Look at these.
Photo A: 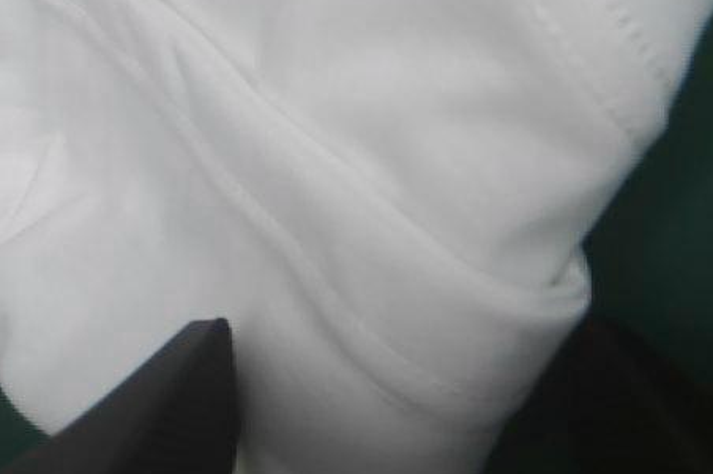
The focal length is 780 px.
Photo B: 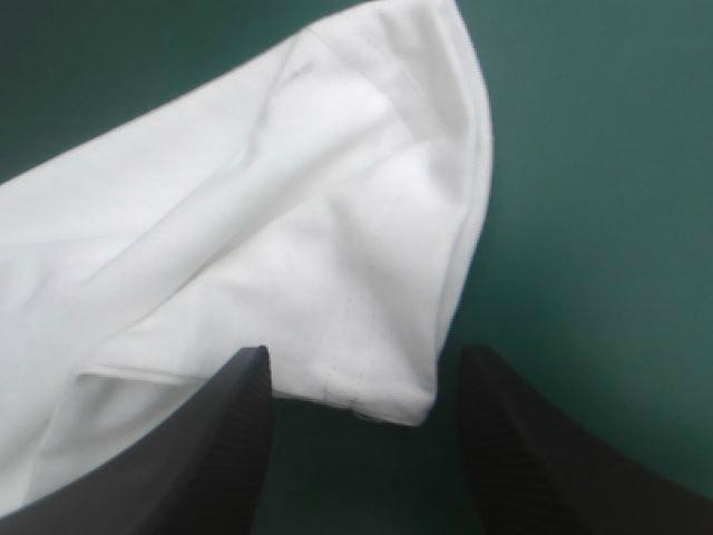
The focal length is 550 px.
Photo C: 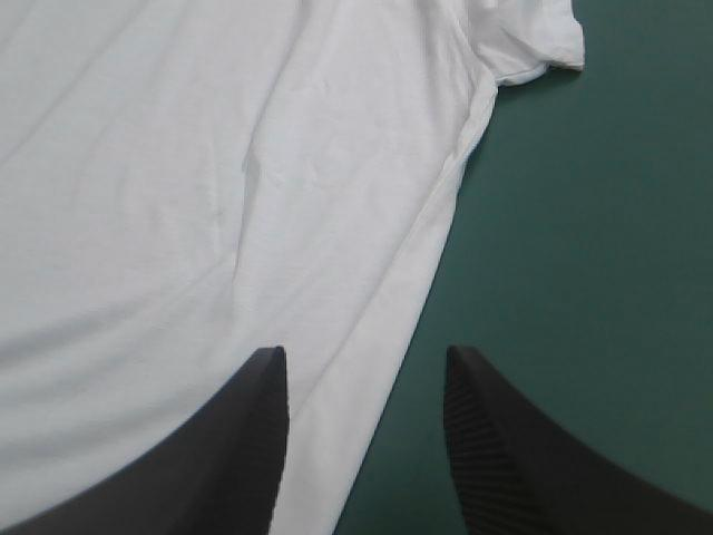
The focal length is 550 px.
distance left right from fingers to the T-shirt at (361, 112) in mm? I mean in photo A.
left by 5 millimetres
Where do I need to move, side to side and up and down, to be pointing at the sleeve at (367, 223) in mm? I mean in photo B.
right by 2 millimetres; up by 32 millimetres
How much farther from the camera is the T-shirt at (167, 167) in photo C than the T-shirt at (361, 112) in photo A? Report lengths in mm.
239 millimetres
